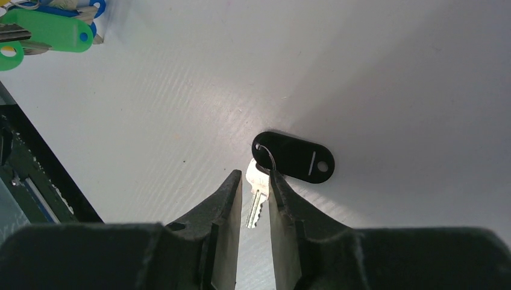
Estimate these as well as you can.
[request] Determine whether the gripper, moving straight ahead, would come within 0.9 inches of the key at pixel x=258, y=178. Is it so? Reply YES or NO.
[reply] YES.
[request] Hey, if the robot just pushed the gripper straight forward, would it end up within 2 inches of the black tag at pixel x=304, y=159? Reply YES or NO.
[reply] YES.
